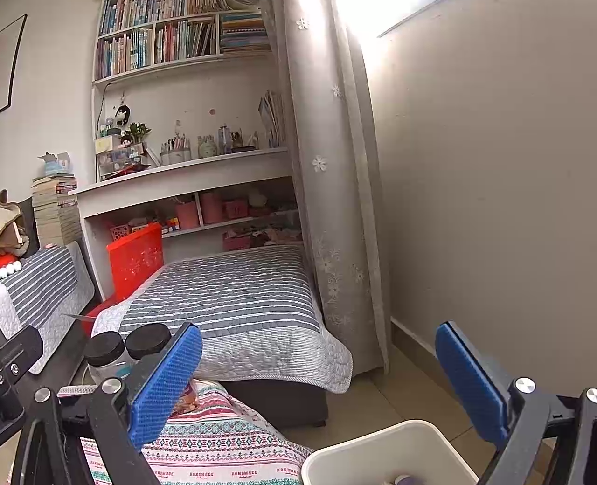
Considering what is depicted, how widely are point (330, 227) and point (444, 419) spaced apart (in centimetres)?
61.6

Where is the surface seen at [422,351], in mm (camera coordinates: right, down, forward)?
(393, 353, 814)

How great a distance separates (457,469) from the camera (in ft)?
0.90

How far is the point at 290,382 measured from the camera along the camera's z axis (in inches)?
23.12

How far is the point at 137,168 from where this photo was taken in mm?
1014

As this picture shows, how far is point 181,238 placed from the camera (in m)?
1.36

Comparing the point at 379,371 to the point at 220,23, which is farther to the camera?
the point at 220,23

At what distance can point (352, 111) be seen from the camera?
25.41 inches

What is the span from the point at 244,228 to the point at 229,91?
736 millimetres

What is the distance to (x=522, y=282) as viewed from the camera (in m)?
0.45

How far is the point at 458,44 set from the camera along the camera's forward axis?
45.9 centimetres

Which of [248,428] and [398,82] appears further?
[398,82]

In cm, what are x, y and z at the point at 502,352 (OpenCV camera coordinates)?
(47.0, 25.9, 51.0)

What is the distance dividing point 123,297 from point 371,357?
789 mm

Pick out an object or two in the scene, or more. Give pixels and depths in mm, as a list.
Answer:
- white trash bin (358, 456): 369 mm
- wall (530, 218): 413 mm

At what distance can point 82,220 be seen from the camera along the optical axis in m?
0.92

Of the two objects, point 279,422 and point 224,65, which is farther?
point 224,65

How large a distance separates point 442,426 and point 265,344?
53.1 centimetres
